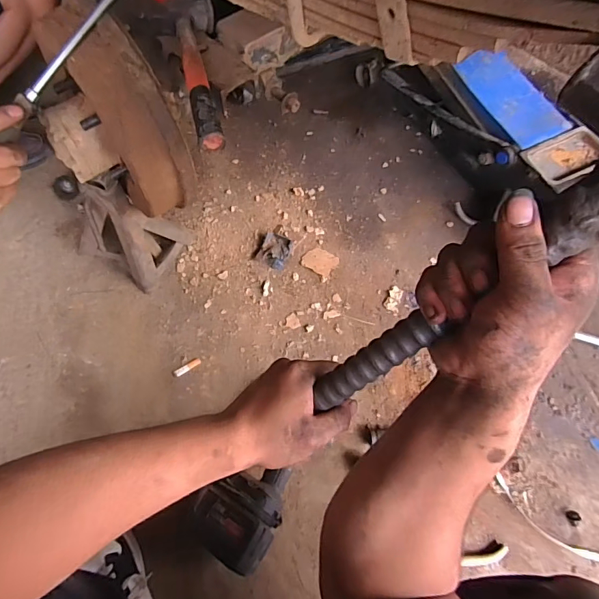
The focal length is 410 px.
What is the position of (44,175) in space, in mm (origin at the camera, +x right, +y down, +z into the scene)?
(-585, -283, 859)

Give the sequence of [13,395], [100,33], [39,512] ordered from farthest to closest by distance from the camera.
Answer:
[13,395] → [100,33] → [39,512]

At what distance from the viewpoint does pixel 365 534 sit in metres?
0.326

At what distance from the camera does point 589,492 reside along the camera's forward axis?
0.741 m

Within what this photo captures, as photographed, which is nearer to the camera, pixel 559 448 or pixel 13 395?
pixel 13 395

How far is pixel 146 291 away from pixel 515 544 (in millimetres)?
741

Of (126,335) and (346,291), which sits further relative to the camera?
(346,291)

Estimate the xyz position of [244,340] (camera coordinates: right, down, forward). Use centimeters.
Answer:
(-11.1, 7.5, 78.4)

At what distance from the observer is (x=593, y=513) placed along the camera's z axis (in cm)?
72.9

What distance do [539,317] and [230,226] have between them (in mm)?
721

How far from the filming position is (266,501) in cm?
60.7

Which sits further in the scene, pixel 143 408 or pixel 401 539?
pixel 143 408

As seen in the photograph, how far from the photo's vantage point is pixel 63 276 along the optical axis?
783 millimetres

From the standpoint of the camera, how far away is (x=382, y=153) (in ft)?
3.257

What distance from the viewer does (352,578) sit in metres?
0.340

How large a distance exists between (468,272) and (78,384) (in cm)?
70.3

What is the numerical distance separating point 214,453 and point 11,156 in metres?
0.374

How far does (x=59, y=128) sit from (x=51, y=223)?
1.312 feet

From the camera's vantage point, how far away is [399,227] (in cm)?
91.5

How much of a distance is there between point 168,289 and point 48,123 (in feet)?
1.239

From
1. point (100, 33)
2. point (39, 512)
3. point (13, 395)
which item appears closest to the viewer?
point (39, 512)

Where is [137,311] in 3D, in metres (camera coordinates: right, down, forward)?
(-0.321, 0.021, 0.777)

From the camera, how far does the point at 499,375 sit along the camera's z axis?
0.251 metres
